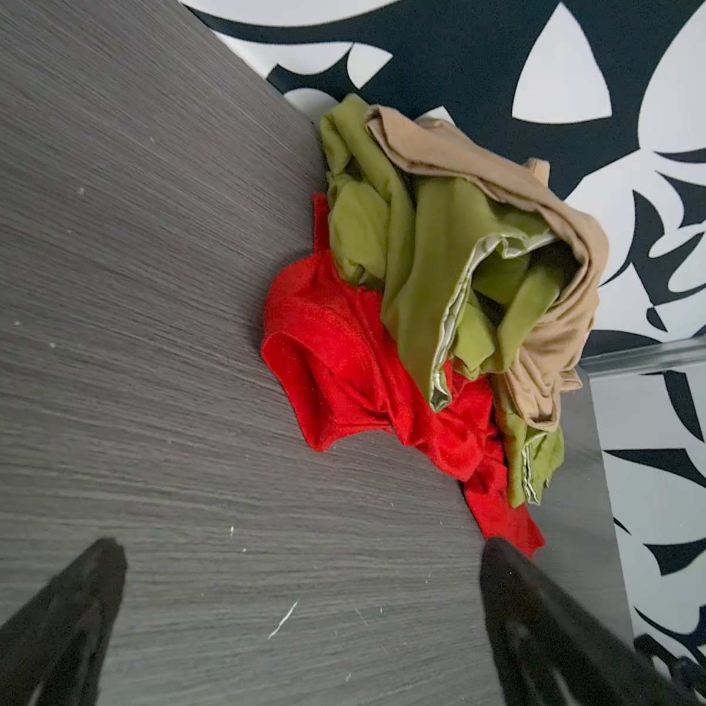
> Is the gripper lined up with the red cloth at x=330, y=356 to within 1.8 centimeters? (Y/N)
N.
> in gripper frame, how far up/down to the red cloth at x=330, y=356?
Down by 2.6 centimeters.
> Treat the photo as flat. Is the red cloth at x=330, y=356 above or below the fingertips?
Above.
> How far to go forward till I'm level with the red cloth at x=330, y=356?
14.3 centimeters.
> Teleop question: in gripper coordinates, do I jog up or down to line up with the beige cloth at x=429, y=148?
Up.
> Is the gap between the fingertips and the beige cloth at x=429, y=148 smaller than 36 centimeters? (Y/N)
Y.
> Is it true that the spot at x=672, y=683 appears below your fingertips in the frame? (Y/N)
Y.
